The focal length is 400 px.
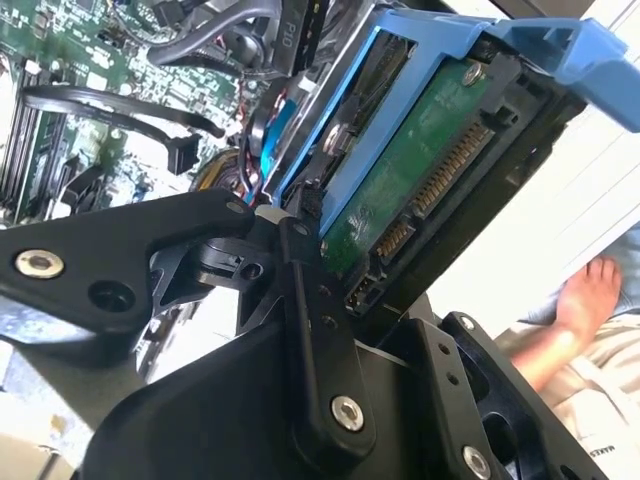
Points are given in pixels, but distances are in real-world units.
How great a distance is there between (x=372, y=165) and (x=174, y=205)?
60 millimetres

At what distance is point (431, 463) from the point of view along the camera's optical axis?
0.069 meters

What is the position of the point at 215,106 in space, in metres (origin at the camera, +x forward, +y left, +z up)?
(0.326, 0.085, 0.110)

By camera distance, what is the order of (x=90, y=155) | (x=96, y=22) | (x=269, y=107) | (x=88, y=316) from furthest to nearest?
(x=90, y=155) → (x=96, y=22) → (x=269, y=107) → (x=88, y=316)

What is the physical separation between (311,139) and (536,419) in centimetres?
13.9

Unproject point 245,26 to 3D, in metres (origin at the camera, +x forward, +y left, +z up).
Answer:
(0.292, 0.054, 0.158)

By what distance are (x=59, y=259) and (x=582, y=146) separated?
422 millimetres

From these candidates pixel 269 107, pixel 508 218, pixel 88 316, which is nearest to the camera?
pixel 88 316

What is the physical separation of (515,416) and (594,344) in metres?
0.694

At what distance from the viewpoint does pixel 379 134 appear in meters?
0.122

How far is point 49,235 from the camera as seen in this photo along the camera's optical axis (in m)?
0.068

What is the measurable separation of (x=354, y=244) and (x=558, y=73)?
0.207 feet

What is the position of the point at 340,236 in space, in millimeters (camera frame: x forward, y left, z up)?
(124, -7, 1)

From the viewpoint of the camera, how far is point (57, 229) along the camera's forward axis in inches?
2.77

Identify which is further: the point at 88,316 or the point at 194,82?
the point at 194,82

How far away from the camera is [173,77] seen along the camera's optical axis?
1.029 feet

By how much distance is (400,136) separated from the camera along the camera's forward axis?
114 millimetres

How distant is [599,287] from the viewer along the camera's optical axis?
659mm

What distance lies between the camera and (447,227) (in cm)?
9.4

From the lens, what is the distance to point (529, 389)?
0.098 m

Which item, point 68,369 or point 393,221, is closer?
point 68,369

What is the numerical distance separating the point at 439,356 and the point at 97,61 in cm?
33.9

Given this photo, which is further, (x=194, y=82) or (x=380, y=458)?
(x=194, y=82)
